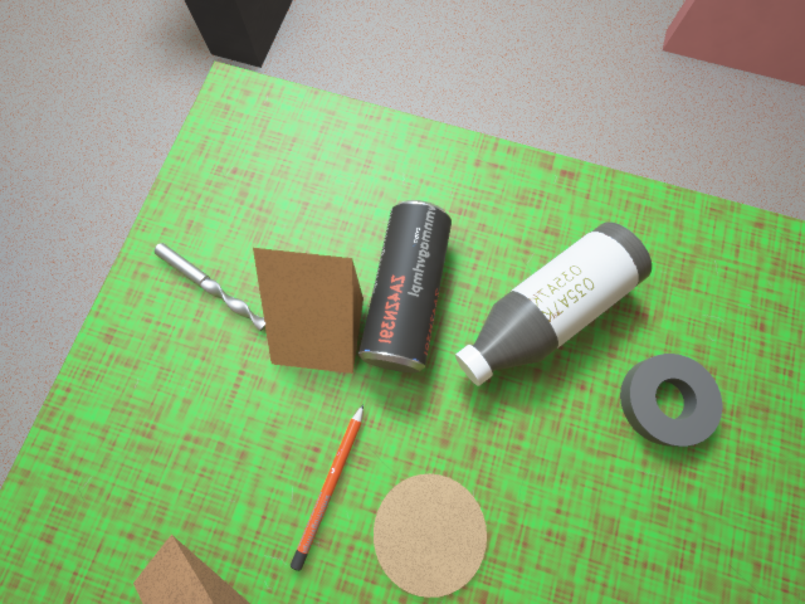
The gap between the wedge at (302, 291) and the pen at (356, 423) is 2.8 cm.
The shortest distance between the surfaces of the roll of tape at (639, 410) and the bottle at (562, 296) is 5.1 cm.
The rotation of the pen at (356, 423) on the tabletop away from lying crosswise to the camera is 68 deg.
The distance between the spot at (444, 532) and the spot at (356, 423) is 10.6 cm.
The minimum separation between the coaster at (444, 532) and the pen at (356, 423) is 3.7 cm.
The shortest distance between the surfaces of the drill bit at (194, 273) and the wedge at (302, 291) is 0.7 cm.
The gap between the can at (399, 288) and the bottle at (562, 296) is 2.1 cm.
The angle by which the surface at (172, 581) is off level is 32 deg.
